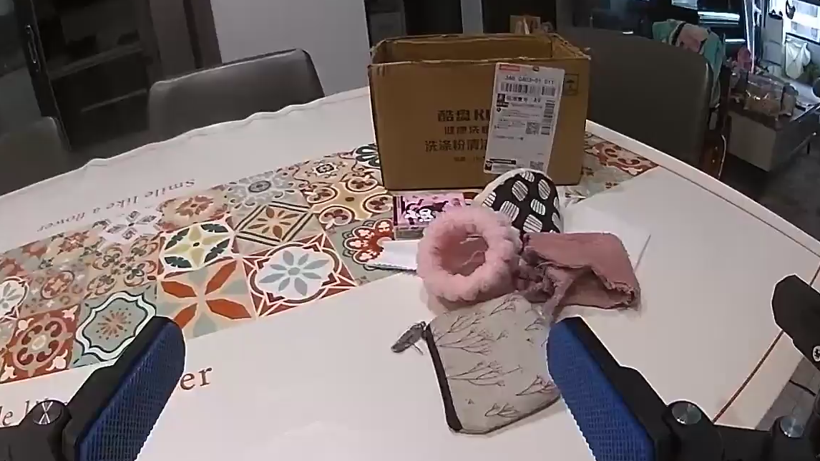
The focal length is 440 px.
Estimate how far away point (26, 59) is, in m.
1.287
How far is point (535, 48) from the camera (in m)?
0.528
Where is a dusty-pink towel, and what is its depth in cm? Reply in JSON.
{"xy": [563, 269], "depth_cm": 29.7}
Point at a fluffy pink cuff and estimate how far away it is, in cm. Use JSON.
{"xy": [468, 253], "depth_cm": 32.3}
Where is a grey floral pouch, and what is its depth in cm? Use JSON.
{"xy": [487, 350], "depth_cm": 27.2}
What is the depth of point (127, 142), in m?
3.163
